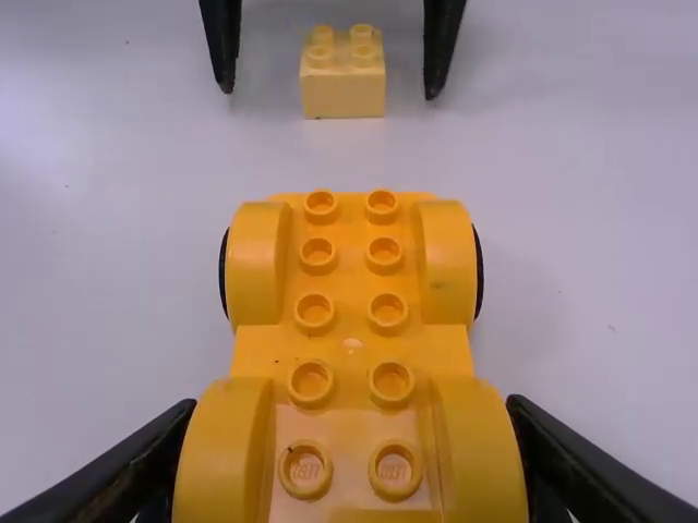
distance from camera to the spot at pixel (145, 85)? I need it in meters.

0.190 meters

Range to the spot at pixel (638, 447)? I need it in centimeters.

9.8 centimeters

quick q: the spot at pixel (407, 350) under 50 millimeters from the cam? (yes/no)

no

